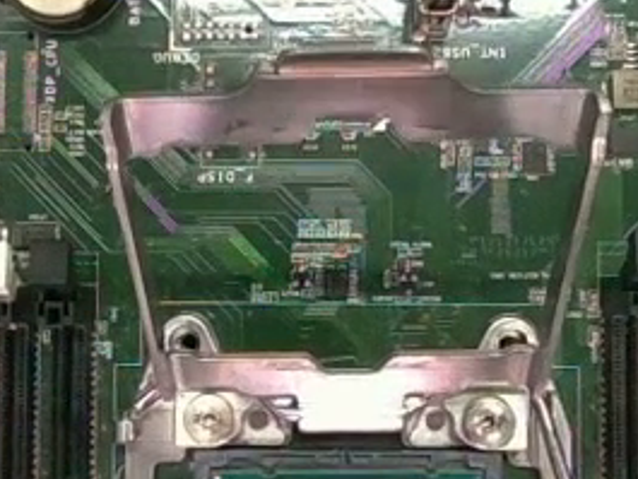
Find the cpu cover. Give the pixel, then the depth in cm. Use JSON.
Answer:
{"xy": [357, 102], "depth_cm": 16.8}

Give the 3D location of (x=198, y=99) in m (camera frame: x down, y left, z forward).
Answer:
(-0.024, 0.021, 0.167)

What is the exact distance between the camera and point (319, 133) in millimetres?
168

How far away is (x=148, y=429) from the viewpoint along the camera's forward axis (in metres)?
0.162

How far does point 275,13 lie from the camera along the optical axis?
169 millimetres

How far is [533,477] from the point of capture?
0.162 metres

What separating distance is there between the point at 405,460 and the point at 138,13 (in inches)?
3.56

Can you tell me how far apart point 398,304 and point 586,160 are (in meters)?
0.041

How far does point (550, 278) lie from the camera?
6.54 inches

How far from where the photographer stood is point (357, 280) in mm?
166

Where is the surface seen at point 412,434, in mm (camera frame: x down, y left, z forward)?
(32, -15, 159)

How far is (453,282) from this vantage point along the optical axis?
0.166 meters

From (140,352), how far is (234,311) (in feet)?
0.058

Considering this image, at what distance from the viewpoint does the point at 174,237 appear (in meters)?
0.166
